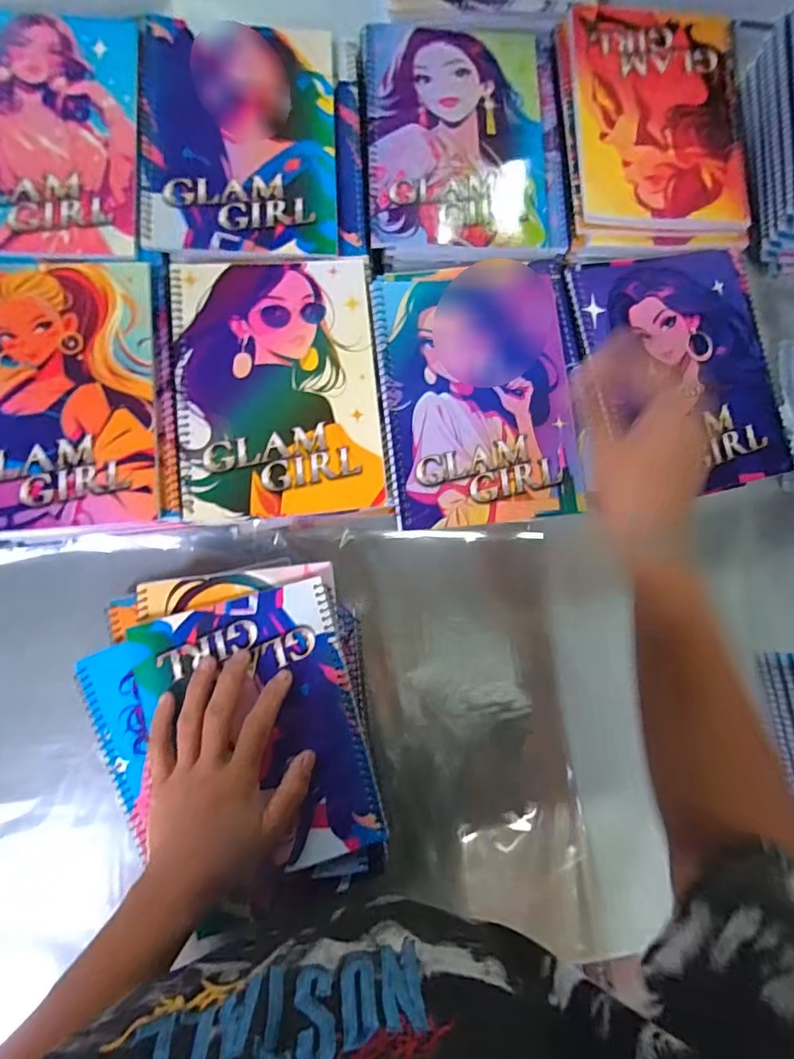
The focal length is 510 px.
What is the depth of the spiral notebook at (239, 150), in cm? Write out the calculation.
Opposite edges: (249, 24), (249, 256)
Physical span ≈ 18.4 cm
Span in the image = 256 - 24 = 232 px
Depth = focal length · physical span / span in the image = 510 · 18.4 / 232 = 40.4 cm
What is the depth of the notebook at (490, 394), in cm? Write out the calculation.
Opposite edges: (476, 262), (476, 527)
Physical span ≈ 20.6 cm
Span in the image = 527 - 262 = 265 px
Depth = focal length · physical span / span in the image = 510 · 20.6 / 265 = 39.6 cm
